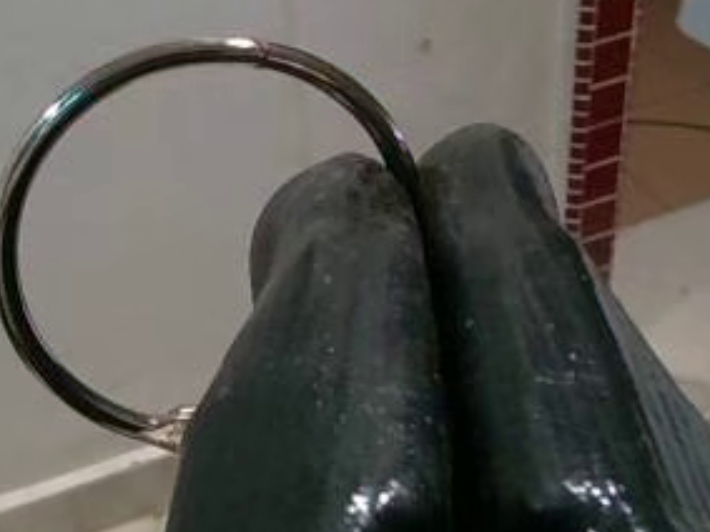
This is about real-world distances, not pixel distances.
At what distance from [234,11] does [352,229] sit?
785mm

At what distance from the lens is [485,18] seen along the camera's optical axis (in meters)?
0.922

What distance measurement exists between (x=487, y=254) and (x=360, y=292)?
11 mm

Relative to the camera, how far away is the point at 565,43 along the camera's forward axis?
96.7 centimetres

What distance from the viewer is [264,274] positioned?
8.8cm

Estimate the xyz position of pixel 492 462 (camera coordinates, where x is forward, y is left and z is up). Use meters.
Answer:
(0.062, -0.008, -0.011)

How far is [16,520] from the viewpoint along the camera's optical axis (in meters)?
1.020

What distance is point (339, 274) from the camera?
0.237 ft

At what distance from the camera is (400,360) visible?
6.6 centimetres

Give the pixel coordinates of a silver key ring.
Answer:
[214,46]

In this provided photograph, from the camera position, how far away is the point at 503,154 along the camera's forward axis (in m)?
0.092

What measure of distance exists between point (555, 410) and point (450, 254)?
0.75 inches

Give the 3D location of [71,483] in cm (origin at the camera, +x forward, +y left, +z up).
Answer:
(102.7, 28.0, -21.0)

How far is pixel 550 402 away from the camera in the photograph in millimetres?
62
